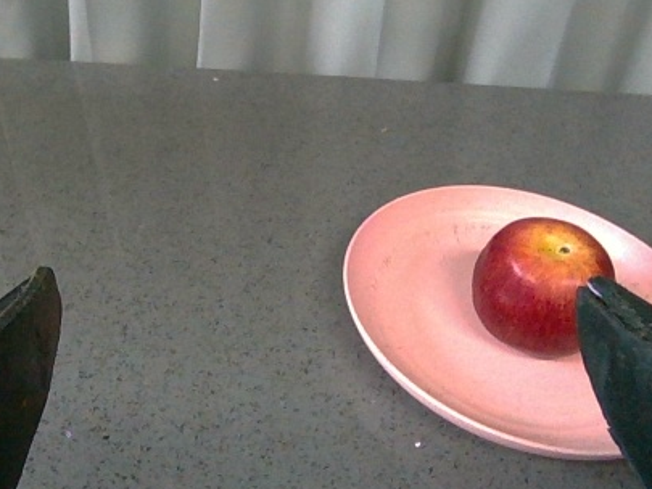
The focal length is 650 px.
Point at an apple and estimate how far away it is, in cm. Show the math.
Pixel: (532, 267)
Edges: (506, 343), (569, 222)
Apparent size = √((569 − 506)² + (343 − 222)²) = 136 px
Physical size ≈ 8.1 cm
Depth = focal length × physical size / apparent size = 650 × 8.1 / 136 = 38.7 cm
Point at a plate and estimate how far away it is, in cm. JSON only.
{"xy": [409, 259], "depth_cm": 45.7}
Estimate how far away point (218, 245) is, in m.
0.479
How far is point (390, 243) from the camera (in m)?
0.463
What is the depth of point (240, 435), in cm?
34.4
